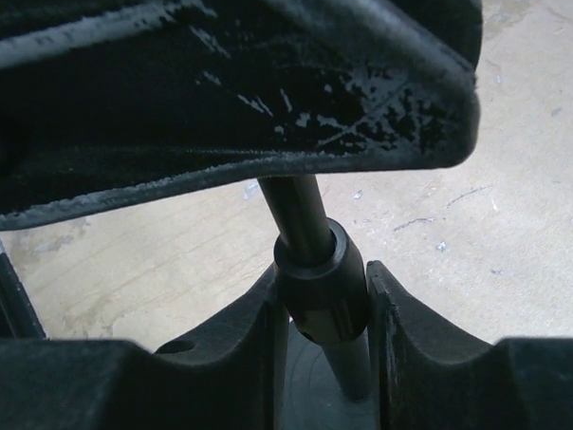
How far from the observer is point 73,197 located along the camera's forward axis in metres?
0.07

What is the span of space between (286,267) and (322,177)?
0.712 feet

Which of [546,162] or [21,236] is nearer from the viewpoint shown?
[546,162]

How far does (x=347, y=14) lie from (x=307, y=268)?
6.8 centimetres

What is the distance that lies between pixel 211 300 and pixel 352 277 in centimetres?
19.9

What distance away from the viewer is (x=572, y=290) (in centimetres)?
21.2

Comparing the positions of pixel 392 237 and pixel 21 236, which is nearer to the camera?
pixel 392 237

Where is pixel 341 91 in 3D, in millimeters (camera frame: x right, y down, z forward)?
(6, -13, 45)

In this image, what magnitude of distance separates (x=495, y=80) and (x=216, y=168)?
0.32 m

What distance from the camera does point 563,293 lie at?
0.21 meters

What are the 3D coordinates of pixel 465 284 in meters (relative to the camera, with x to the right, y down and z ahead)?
(0.107, 0.041, 0.234)

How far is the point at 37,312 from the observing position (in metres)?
0.33

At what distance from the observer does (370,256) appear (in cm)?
26.3

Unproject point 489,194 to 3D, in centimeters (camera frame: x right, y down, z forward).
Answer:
(13.5, -1.4, 26.0)

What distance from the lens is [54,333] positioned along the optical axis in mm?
312

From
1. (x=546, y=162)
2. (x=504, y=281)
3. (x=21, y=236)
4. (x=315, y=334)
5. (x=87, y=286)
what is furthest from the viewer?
(x=21, y=236)

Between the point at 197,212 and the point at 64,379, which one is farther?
the point at 197,212

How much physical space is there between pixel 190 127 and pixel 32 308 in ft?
1.12

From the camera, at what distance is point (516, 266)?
9.04 inches

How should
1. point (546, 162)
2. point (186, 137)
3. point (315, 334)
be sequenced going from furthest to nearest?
point (546, 162)
point (315, 334)
point (186, 137)

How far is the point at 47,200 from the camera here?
0.07 m

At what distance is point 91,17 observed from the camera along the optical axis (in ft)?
0.15

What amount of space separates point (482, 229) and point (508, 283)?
0.04 metres
